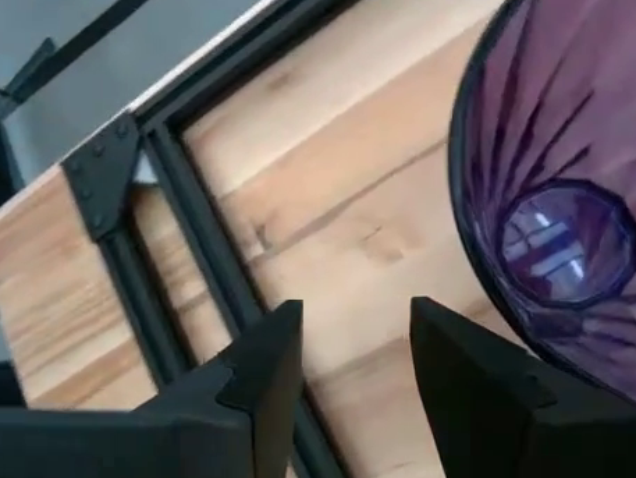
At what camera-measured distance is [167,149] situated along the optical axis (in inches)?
10.55

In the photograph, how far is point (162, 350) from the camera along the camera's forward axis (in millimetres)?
252

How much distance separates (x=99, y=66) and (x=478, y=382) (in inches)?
58.35

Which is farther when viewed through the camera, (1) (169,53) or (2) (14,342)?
(1) (169,53)

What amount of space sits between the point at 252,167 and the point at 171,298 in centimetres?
9.3

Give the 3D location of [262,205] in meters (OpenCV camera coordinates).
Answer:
(-0.032, -0.019, 0.263)

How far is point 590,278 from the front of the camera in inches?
8.03

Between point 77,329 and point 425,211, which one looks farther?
point 77,329

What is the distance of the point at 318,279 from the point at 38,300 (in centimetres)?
20.4

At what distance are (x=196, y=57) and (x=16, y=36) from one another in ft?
5.061

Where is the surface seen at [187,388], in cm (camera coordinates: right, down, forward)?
(-1.9, 2.1, 6.4)

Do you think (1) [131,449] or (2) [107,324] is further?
(2) [107,324]

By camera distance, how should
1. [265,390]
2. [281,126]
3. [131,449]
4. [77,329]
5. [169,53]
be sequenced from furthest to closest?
[169,53]
[77,329]
[281,126]
[265,390]
[131,449]

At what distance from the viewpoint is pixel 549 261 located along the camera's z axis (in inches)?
8.15

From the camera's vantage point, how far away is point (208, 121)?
282mm

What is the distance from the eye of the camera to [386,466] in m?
0.224

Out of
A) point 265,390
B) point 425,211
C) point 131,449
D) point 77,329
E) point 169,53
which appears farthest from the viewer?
point 169,53

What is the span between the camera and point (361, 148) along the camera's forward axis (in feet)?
0.816

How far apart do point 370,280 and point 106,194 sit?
0.167 metres

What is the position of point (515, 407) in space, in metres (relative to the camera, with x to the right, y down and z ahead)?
(0.027, 0.023, 0.061)

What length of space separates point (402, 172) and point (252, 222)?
0.090m

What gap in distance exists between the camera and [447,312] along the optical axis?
0.094 meters

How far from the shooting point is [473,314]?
22.0cm
